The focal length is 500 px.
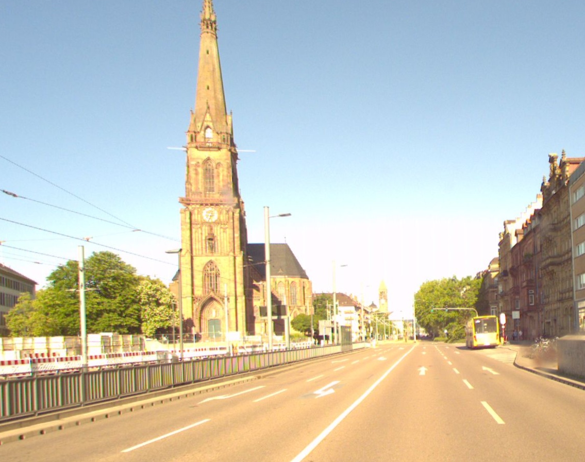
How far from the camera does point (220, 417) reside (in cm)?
1106

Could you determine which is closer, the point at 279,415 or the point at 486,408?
the point at 486,408

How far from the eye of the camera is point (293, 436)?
26.0ft

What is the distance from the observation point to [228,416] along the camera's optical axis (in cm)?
1111

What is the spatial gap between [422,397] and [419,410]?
218cm

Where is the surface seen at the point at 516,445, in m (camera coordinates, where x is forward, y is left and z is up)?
(6.01, -3.02, -2.85)

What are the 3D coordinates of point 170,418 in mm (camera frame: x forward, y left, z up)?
(11874, 2698, -4216)

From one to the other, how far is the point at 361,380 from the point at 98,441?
32.8 feet

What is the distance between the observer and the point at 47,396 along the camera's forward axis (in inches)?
482

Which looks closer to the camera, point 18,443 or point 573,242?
point 18,443

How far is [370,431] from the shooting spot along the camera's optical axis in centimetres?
770

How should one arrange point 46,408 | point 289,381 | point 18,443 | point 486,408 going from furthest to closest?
point 289,381
point 46,408
point 18,443
point 486,408

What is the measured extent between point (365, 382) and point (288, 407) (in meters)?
5.65

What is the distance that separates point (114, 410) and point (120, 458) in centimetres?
617

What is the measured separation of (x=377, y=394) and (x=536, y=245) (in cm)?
5978

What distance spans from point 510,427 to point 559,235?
174 ft

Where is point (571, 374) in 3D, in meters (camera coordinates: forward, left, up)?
(14.62, -9.22, -4.53)

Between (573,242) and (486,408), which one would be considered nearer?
(486,408)

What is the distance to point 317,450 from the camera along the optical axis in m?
6.70

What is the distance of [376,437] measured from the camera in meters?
7.19

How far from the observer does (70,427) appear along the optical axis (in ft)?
38.5

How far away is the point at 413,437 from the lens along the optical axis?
709cm

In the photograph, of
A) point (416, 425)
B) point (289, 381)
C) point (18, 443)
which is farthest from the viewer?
point (289, 381)
